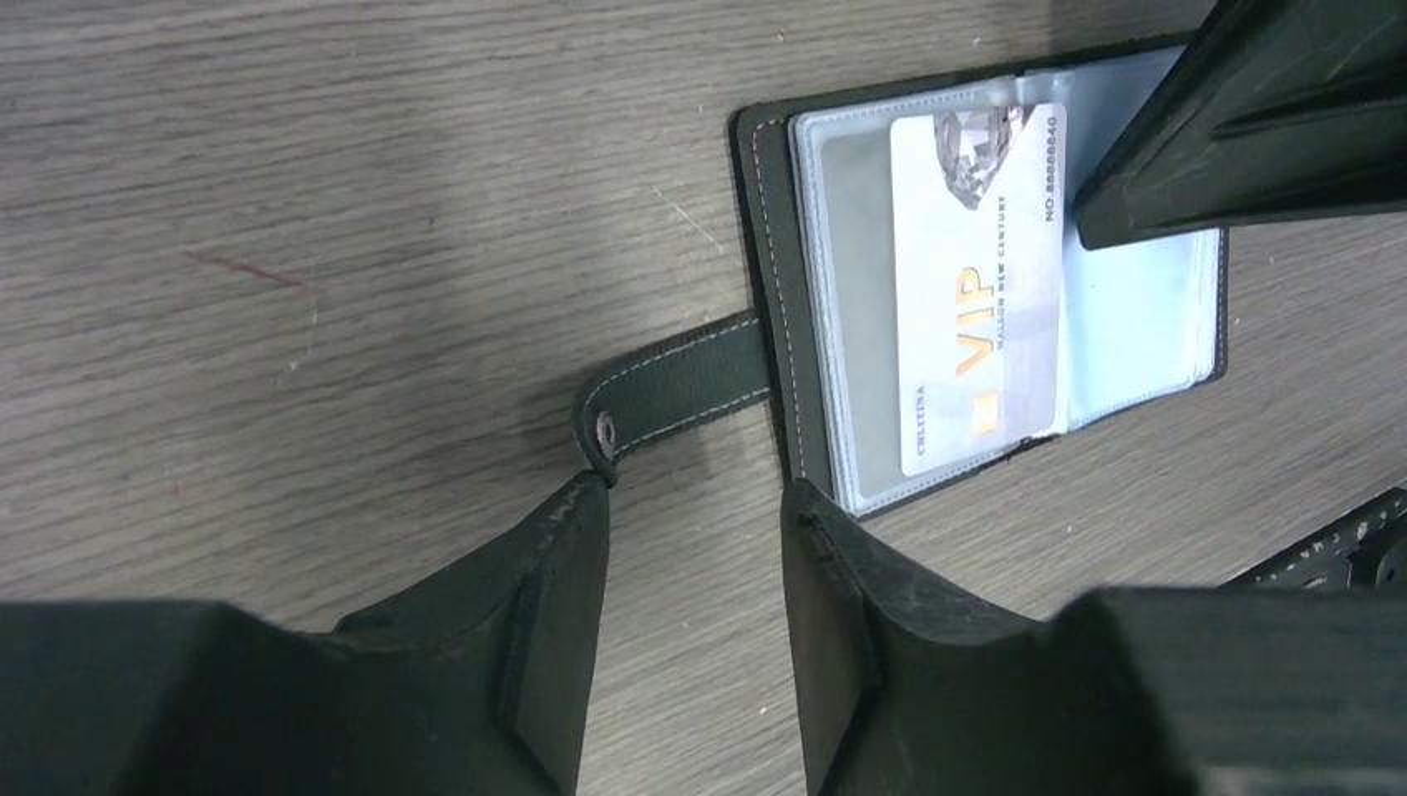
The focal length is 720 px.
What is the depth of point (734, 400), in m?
0.163
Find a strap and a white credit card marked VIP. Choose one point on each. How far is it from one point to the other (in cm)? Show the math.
Strap: at (691, 377), depth ≈ 15.8 cm
White credit card marked VIP: at (974, 158), depth ≈ 16.7 cm
Offset across the image ≈ 8.4 cm
Depth offset = 16.7 - 15.8 = 0.9 cm
Total distance = sqrt(offset across the image^2 + depth offset^2) = sqrt(8.4^2 + 0.9^2) = 8.4 cm
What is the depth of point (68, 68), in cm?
10.6
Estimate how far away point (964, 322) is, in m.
0.177
